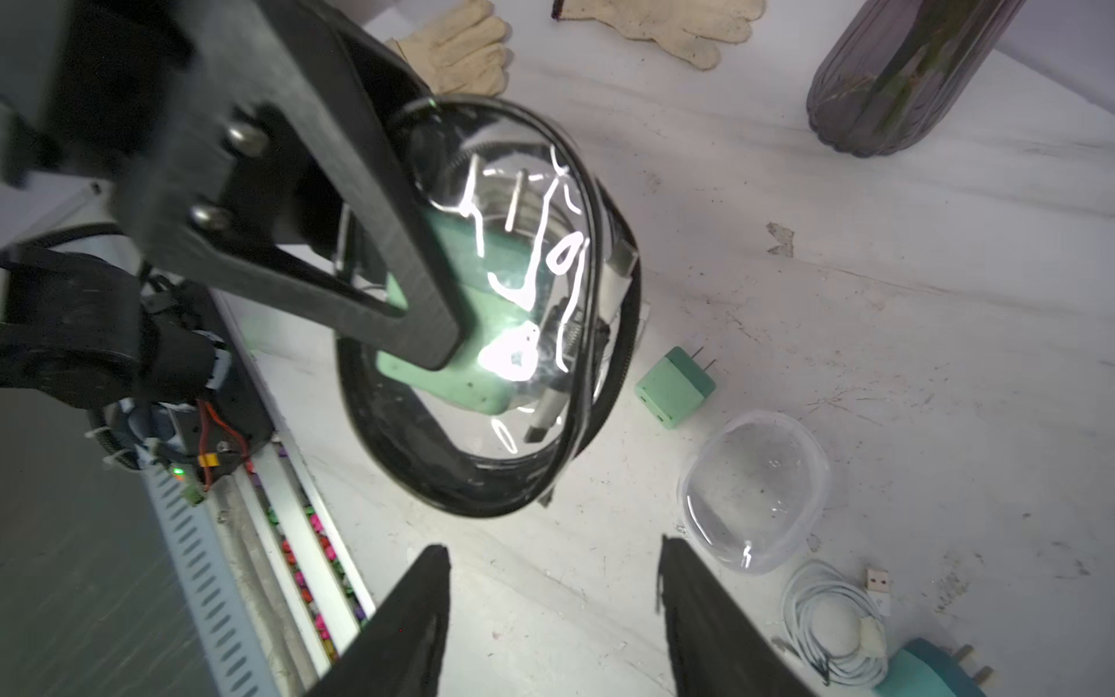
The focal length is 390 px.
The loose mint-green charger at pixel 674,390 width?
48 mm

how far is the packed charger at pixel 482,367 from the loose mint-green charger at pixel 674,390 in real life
218 mm

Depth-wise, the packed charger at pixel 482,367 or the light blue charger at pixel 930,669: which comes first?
the packed charger

